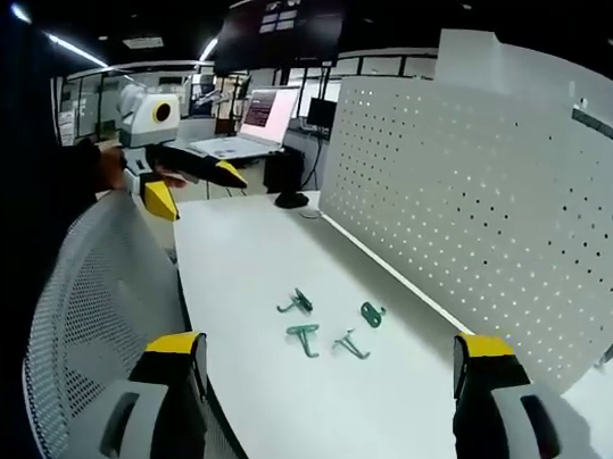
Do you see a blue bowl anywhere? nope
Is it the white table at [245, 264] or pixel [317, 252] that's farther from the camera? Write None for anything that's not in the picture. pixel [317, 252]
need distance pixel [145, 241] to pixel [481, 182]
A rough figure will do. 0.51 m
